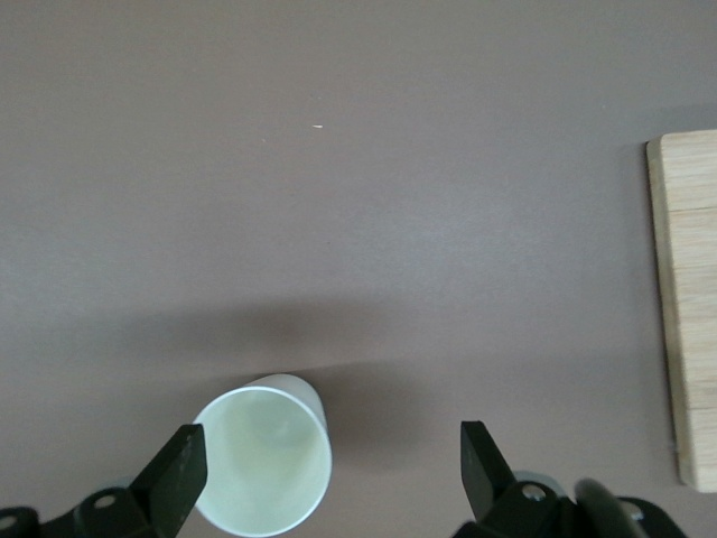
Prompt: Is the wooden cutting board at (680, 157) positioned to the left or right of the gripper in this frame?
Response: The lateral correction needed for the wooden cutting board is to the right.

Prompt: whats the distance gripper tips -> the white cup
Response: The gap between the jaw tips and the white cup is about 153 mm.

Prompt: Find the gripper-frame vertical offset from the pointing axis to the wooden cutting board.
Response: To line the gripper up with the wooden cutting board in its own frame, it must move 120 mm up.

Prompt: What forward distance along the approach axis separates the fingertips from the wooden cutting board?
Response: The along-axis distance from the fingertips to the wooden cutting board works out to 135 mm.

